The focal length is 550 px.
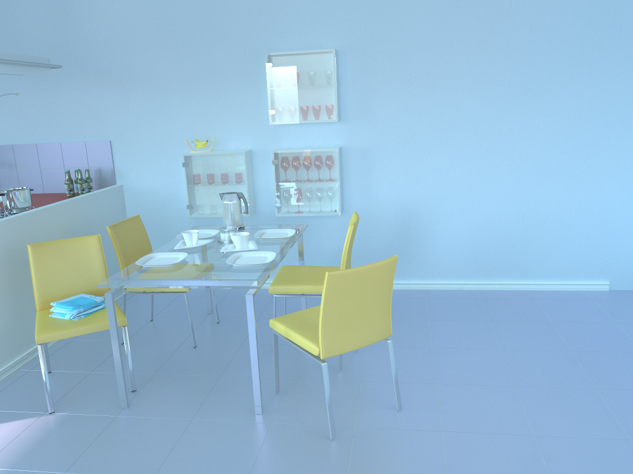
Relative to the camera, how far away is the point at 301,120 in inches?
141

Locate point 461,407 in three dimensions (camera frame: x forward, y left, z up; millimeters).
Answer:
(2373, -628, -740)

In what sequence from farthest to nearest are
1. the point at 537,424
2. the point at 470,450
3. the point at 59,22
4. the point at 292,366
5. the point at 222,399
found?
the point at 59,22 > the point at 292,366 > the point at 222,399 > the point at 537,424 > the point at 470,450

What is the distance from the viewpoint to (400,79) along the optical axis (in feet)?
11.7

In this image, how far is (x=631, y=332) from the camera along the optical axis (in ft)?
9.91

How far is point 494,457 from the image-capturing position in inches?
80.3

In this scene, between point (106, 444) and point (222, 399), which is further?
point (222, 399)

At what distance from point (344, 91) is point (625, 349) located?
2.24 meters

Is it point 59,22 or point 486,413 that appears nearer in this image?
point 486,413

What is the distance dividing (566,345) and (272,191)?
2108mm

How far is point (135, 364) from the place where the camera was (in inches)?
115

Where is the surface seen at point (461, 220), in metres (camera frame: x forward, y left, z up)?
(3.73, -0.99, 0.12)

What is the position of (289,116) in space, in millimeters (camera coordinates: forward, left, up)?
(3577, 175, 784)

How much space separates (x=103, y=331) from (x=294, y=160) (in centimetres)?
163

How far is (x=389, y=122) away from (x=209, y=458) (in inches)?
94.6

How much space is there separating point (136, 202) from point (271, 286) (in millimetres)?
1663

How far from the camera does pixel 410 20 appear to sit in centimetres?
347

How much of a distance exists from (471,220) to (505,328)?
33.6 inches

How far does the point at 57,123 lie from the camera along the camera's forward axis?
4002 mm

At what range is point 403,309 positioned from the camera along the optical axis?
3.52 metres

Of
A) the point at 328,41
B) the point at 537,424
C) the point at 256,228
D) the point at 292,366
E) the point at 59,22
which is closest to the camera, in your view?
the point at 537,424

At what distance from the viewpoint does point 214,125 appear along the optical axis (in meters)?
3.83

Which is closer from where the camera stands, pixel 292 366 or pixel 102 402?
pixel 102 402
